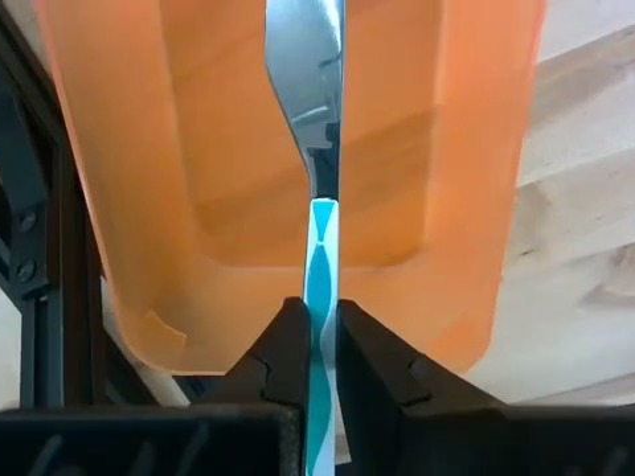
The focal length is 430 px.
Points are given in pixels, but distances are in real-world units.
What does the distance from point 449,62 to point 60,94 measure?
5.51 inches

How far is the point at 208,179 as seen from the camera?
19.7 cm

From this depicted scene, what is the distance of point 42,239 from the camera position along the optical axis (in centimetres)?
14.9

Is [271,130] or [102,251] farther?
[271,130]

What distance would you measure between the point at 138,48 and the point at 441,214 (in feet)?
0.479

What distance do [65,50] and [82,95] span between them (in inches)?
0.52

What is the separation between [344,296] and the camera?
21.1 cm

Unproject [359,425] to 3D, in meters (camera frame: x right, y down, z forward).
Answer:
(0.007, 0.033, 0.076)

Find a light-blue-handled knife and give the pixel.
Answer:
[315, 198]

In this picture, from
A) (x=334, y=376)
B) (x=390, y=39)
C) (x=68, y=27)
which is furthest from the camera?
(x=390, y=39)

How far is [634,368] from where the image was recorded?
0.239m

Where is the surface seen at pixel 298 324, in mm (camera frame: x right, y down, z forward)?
(-4, 18, 87)

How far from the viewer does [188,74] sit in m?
0.177

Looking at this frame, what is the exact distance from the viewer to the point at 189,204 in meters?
0.203

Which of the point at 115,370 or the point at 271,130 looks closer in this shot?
the point at 271,130

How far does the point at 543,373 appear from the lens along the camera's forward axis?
24.3 centimetres

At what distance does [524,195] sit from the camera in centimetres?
19.8

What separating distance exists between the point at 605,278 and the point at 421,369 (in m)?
0.190
